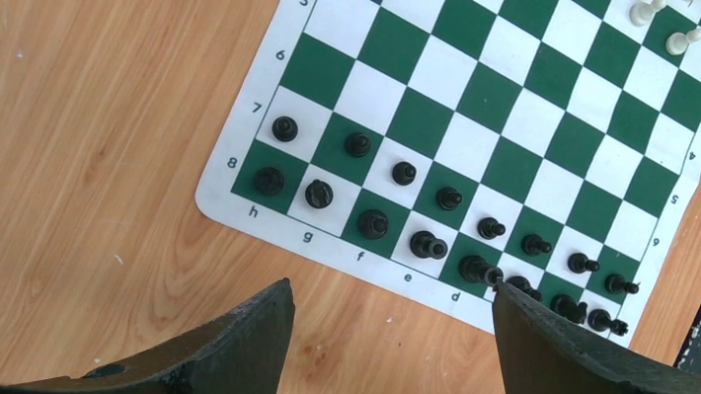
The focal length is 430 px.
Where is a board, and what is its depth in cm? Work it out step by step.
Pixel: (535, 103)
Endpoints: (270, 24), (691, 195)
Size in the image = sqrt((691 - 270)**2 + (195 - 24)**2) = 454 px
Physical size ~ 33.6 cm
Distance from the camera = focal length * physical size / size in the image = 430 * 33.6 / 454 = 31.8 cm
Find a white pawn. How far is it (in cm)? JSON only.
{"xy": [677, 41], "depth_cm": 31.8}
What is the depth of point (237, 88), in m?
0.265
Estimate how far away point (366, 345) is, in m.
0.295
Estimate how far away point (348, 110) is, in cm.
27.8
